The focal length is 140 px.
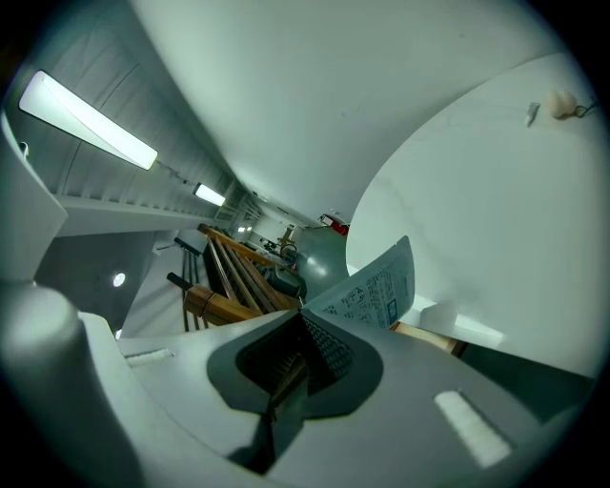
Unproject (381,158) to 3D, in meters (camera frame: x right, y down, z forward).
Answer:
(0.387, -0.399, 0.596)

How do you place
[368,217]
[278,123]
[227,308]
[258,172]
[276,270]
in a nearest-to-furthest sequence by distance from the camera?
1. [368,217]
2. [278,123]
3. [227,308]
4. [258,172]
5. [276,270]

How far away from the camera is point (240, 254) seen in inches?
106.15

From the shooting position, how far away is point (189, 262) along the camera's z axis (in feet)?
11.371

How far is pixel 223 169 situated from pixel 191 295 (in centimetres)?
271.4

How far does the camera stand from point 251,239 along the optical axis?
4390 millimetres

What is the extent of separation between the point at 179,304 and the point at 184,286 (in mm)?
533

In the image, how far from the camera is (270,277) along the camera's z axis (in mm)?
2188

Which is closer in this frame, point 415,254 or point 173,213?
point 415,254

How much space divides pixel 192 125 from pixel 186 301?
5.750 ft

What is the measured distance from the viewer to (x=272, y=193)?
8.187ft

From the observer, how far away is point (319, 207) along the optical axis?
189.3 cm

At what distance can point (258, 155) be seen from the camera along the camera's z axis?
1.262 metres

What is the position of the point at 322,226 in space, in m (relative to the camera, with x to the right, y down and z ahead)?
(0.437, -0.303, 3.060)

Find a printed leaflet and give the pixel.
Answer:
(376, 289)

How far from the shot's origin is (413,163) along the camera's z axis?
29.5 centimetres

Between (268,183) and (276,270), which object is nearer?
(268,183)

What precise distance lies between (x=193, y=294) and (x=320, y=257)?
79.38 inches
